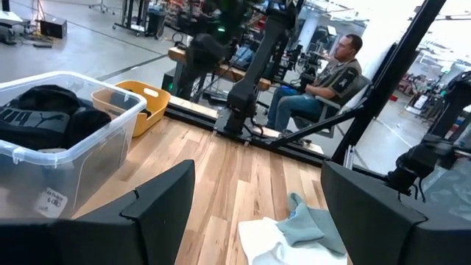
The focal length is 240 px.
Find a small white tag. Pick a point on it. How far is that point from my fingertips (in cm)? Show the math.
Where the fingertips would meet: pixel (259, 176), depth ≈ 11.0 cm
Small white tag: pixel (49, 205), depth ≈ 33.4 cm
Forward = object depth - fingertip depth = 33.4 - 11.0 = 22.4 cm
Right of the fingertips ≈ -27.5 cm
Down from the fingertips ≈ 8.2 cm
Distance = √(forward² + right² + down²) = √(22.4² + (-27.5)² + 8.2²) = 36.4 cm
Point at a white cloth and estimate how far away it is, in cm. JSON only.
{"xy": [267, 249], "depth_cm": 40.6}
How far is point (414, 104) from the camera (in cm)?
426.3
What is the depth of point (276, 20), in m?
0.688
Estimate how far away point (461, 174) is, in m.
2.005
